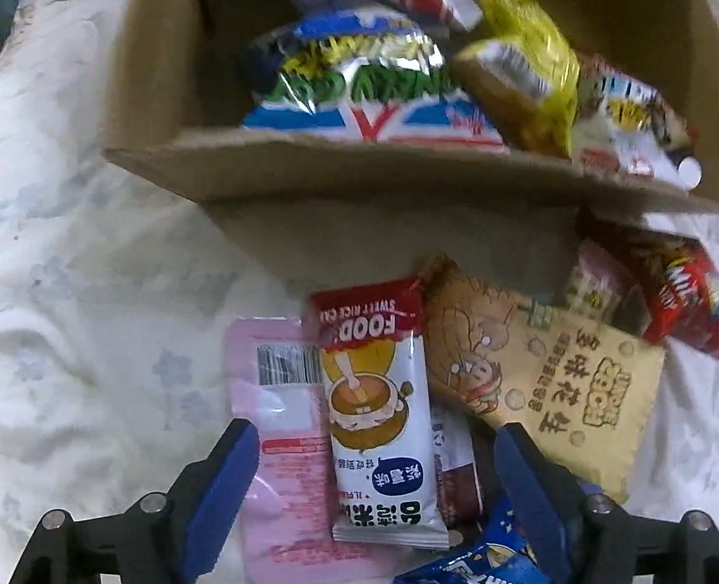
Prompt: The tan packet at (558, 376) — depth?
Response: 11.9 cm

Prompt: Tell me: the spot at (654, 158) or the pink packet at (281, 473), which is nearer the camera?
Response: the pink packet at (281, 473)

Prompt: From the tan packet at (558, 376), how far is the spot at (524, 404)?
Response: 1.7 cm

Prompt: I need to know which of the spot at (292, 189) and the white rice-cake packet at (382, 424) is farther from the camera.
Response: the spot at (292, 189)

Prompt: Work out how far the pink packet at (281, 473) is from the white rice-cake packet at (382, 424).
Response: 4.4 cm

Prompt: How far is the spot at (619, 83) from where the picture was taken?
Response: 14.2 cm

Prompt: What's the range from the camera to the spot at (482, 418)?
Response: 12.2 cm

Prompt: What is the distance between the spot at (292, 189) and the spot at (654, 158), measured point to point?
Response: 18.4 cm

